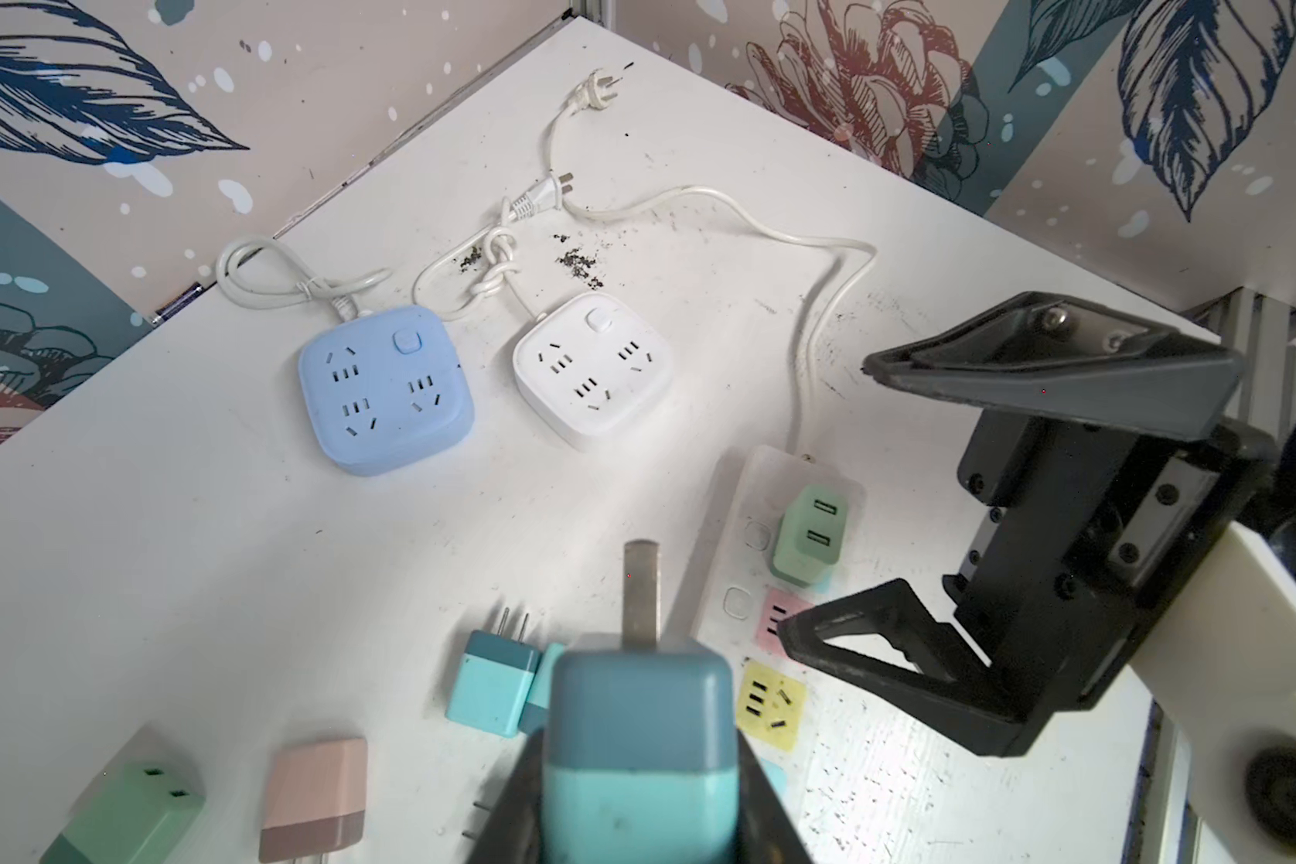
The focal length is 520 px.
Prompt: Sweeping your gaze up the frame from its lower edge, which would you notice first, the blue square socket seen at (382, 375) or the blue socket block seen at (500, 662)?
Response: the blue socket block

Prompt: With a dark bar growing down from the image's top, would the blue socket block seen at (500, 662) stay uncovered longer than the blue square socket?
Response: yes

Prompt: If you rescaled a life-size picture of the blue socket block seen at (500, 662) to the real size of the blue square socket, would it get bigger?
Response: yes

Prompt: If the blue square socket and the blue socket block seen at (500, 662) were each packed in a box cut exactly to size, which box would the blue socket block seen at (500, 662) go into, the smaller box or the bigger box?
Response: the smaller box

